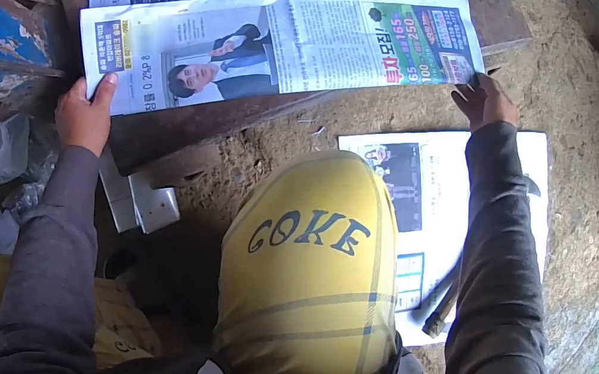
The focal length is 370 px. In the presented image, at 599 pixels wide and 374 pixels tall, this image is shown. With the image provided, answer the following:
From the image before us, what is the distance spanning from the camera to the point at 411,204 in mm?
693

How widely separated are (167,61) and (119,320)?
14.46 inches

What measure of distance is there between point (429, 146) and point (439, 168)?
46 millimetres

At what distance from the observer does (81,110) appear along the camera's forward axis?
354 millimetres

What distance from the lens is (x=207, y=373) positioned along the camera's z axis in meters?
0.293

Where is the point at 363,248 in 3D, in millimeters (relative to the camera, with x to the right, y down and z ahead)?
(44, 41, 244)

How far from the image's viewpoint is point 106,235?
61.7 centimetres

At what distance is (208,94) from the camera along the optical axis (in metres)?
0.420

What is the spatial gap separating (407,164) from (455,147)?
0.370ft

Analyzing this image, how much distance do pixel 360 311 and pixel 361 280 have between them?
2.5cm

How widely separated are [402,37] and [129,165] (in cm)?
40.5

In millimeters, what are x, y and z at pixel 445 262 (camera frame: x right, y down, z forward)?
(310, 146, 706)

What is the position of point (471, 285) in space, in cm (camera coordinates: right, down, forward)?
(19.7, 10.1, 36.5)

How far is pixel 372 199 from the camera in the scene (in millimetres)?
251

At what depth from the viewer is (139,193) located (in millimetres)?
607

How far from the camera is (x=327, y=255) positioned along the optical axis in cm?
23.8

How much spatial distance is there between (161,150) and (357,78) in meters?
0.262

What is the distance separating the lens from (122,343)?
0.375 metres
